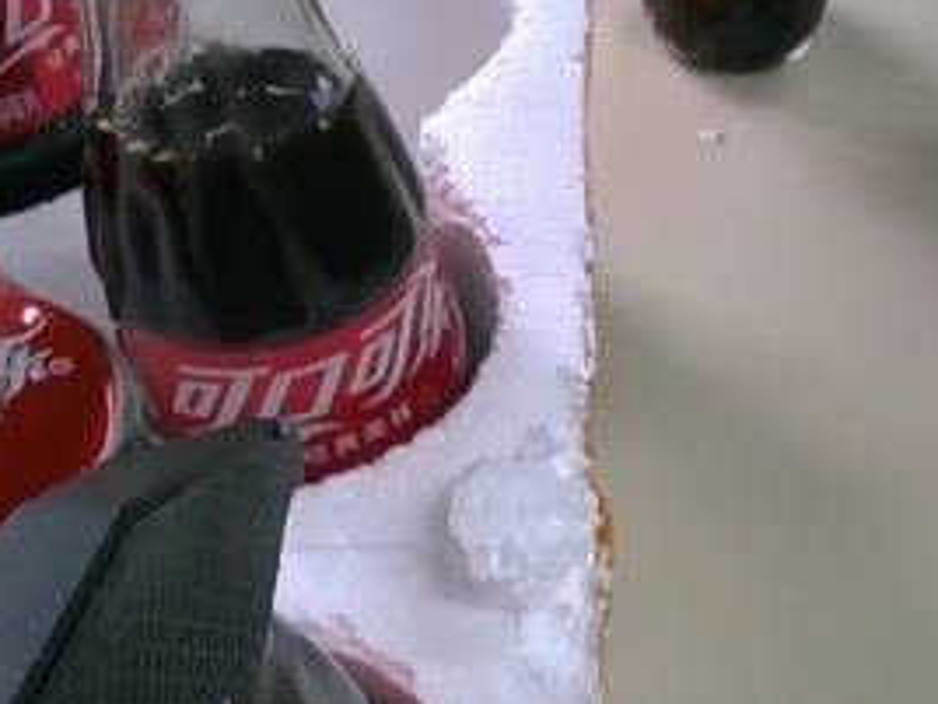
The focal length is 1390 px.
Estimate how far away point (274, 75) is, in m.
0.166
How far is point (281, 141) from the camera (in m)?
0.169
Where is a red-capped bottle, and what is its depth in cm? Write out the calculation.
Pixel: (264, 243)
Edge pixels: (88, 148), (352, 56)
Span in pixels = sqrt((352 - 88)^2 + (148 - 56)^2) = 280 px
Real span: about 3.5 cm
Depth = focal length * real span / span in pixels = 1390 * 3.5 / 280 = 17.4 cm
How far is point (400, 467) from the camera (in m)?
0.194
